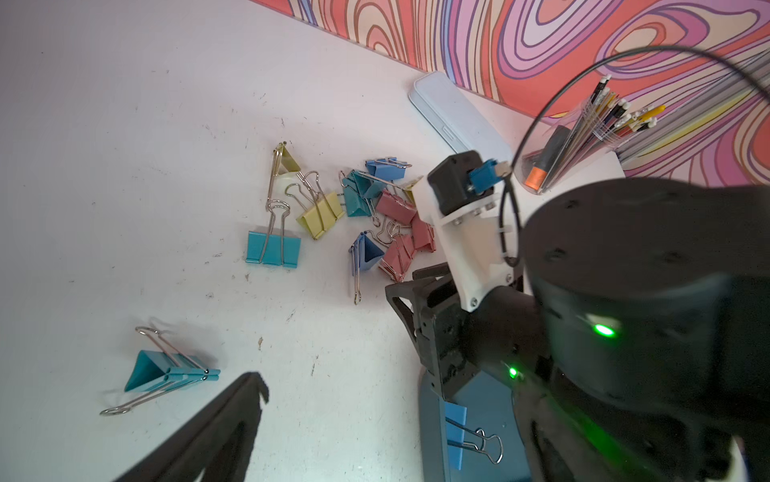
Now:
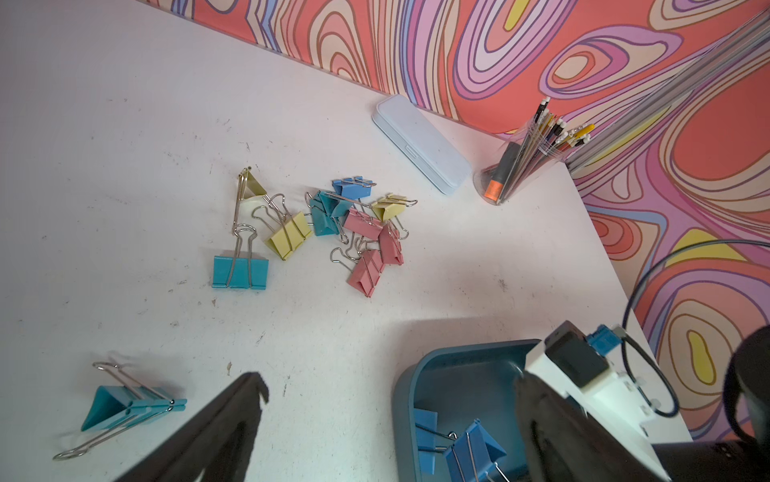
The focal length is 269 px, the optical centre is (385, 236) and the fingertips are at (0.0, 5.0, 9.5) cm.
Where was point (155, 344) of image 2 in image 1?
[191, 314]
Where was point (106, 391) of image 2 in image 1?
[146, 356]
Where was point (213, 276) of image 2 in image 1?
[247, 251]
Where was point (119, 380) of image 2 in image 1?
[159, 346]
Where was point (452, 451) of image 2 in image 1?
[482, 449]
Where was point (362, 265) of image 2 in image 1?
[393, 249]
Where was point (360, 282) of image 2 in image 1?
[390, 267]
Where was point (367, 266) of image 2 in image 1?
[399, 251]
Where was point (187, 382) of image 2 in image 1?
[221, 353]
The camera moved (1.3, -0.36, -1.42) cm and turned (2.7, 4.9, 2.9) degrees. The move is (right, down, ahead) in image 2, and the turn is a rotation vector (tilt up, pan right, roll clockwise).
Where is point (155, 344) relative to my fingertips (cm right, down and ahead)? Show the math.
Match in image 1: (191, 314)
Lens distortion: small
With the camera's turn undone = (191, 314) rotated by (-2.7, -4.9, -2.9) degrees = (155, 345)
Parallax in y = 345 - 344 = 1 px, too small to triangulate
Depth by eye: about 24.2 cm
Right of the camera: about -20.8 cm
Down from the camera: about 9.1 cm
Offset = (right, down, depth) - fingertips = (-20.8, 9.1, 24.2) - (0.0, 5.0, 9.5) = (-20.8, 4.1, 14.7) cm
Between the fingers? no
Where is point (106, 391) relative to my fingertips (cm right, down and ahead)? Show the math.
Match in image 1: (146, 356)
Lens distortion: small
With the camera's turn undone = (146, 356) rotated by (-2.7, -4.9, -2.9) degrees = (102, 397)
Parallax in y = 397 - 391 = 6 px, too small to triangulate
Depth by eye: about 18.9 cm
Right of the camera: about -19.7 cm
Down from the camera: about 10.2 cm
Offset = (right, down, depth) - fingertips = (-19.7, 10.2, 18.9) - (0.0, 5.0, 9.5) = (-19.7, 5.2, 9.4) cm
Between the fingers? no
